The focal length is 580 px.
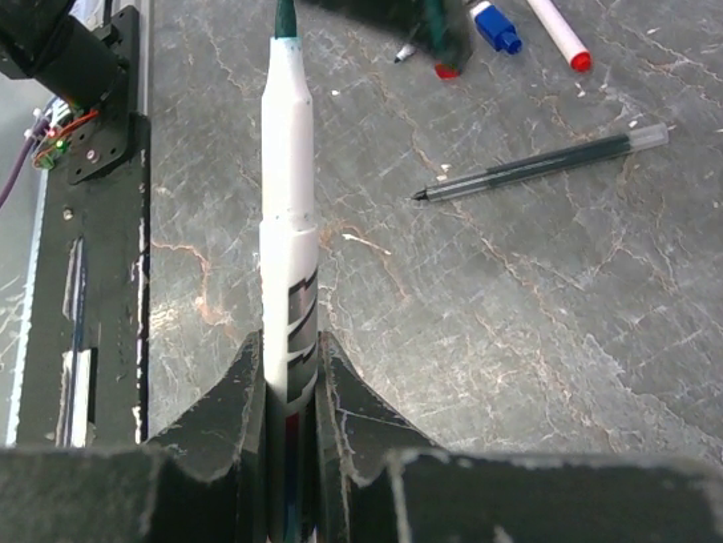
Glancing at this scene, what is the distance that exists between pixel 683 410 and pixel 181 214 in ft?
1.033

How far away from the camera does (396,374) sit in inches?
11.05

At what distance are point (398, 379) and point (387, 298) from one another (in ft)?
0.143

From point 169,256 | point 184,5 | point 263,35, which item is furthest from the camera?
point 184,5

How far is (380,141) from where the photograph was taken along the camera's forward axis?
345 mm

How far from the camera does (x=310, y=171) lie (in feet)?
0.303

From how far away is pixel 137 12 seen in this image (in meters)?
0.538

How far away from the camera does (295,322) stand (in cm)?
9.9

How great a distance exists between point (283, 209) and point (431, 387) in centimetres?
19.5

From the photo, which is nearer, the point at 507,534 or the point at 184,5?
the point at 507,534

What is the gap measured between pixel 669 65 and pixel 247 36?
0.298m

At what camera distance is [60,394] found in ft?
1.229

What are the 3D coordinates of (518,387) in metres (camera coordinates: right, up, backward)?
(0.067, -0.050, -0.255)

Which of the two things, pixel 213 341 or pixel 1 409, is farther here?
pixel 1 409

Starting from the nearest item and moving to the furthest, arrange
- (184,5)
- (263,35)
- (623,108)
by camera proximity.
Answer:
(623,108)
(263,35)
(184,5)

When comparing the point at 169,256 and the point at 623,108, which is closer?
the point at 623,108

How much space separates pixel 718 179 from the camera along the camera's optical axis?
256 millimetres

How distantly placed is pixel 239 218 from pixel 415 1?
20.7 cm

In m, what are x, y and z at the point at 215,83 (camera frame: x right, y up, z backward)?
(-0.115, 0.148, -0.442)

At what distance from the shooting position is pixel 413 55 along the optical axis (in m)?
0.361

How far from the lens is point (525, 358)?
0.849ft

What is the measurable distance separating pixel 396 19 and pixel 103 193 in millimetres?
330

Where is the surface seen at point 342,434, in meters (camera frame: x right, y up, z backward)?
(-0.003, -0.024, -0.084)
